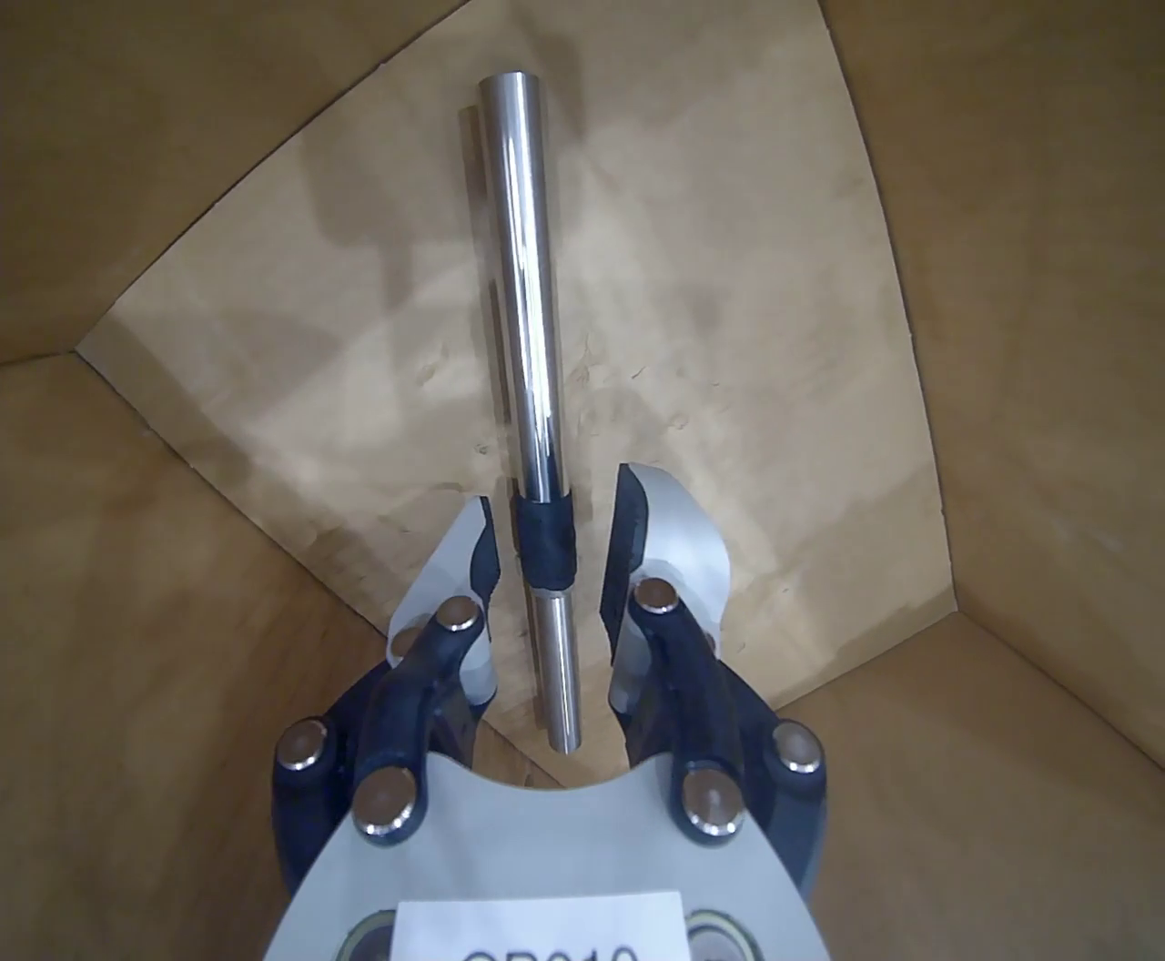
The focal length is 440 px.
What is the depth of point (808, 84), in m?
0.121
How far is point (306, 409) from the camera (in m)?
0.144
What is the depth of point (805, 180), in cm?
13.3
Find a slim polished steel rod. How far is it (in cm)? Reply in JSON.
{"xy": [507, 101], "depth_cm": 10.1}
